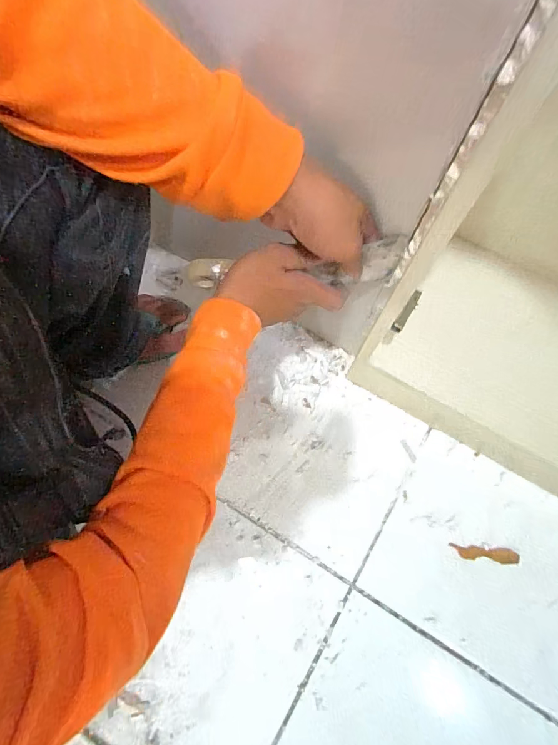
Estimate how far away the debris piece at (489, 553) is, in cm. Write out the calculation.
Endpoints: (453, 549), (520, 557)
Actual span ≈ 8.9 cm
Span in the image = √((520 - 453)² + (557 - 549)²) = 67 px
Focal length ≈ 380 px
Depth = focal length × actual span / span in the image = 380 × 8.9 / 67 = 50.5 cm
